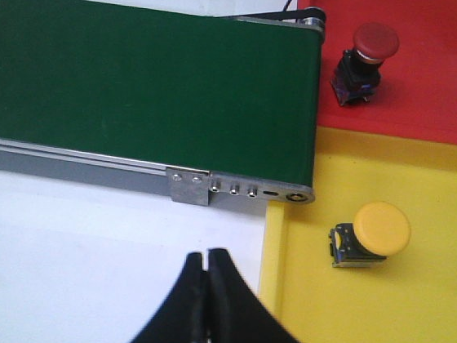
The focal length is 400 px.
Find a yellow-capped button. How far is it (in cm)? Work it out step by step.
Position in the image: (381, 226)
Edges: (381, 202), (381, 255)
Apparent size = 255 − 202 = 53 px
Physical size ≈ 3.7 cm
Depth = focal length × physical size ÷ apparent size = 400 × 3.7 ÷ 53 = 27.9 cm
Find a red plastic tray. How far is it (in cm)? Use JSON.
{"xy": [419, 102], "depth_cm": 40.6}
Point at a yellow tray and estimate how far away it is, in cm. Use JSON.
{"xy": [388, 320], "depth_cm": 32.3}
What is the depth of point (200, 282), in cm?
9.3
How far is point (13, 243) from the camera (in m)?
0.350
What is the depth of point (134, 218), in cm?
36.0
